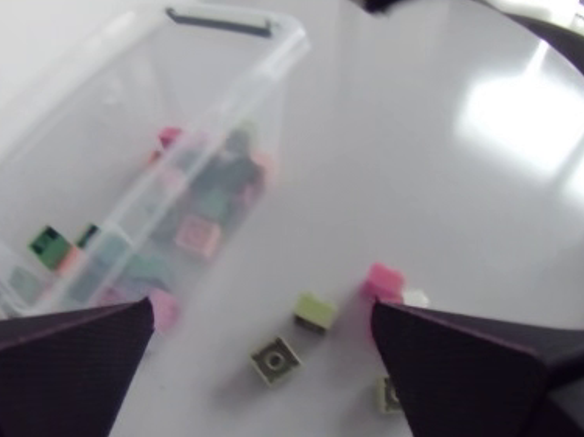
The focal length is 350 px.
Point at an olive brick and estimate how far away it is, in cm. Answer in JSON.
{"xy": [276, 360], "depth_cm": 26.6}
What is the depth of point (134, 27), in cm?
30.1
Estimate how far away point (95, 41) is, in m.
0.27
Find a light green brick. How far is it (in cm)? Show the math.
Position in the image: (313, 313)
Edge pixels: (295, 304), (330, 321)
Size in the image = √((330 − 295)² + (321 − 304)²) = 39 px
Physical size ≈ 3.1 cm
Distance from the camera = focal length × physical size ÷ size in the image = 350 × 3.1 ÷ 39 = 27.8 cm
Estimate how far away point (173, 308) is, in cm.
28.9
